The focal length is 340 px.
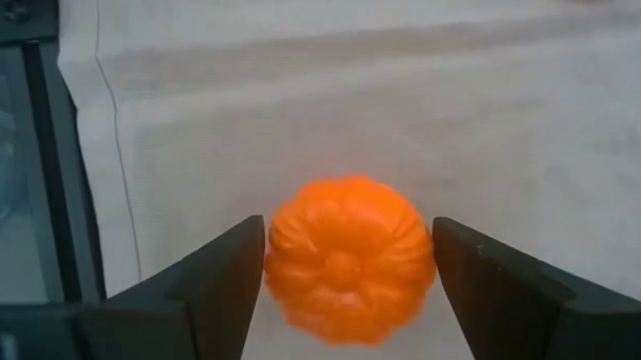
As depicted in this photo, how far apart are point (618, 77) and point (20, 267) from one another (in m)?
0.249

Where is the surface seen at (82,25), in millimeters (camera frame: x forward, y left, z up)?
(126, 89, 58)

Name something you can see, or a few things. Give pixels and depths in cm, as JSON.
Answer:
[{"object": "toy pumpkin", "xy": [345, 256], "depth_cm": 9.6}]

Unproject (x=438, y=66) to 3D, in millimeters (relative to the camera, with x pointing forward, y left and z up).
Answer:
(130, -45, 43)

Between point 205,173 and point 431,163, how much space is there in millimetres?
85

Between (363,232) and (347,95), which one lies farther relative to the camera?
(347,95)

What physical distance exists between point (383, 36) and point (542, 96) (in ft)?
0.214

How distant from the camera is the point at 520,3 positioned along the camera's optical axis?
129 mm

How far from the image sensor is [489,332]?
0.079m

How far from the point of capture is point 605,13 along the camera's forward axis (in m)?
0.129

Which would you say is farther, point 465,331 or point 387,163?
point 387,163

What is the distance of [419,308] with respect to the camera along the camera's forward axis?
10.0cm

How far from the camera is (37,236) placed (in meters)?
0.131

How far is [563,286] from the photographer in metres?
0.062

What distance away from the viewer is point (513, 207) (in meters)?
0.130

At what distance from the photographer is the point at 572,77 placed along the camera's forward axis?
0.130 m

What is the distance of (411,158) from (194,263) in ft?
0.289
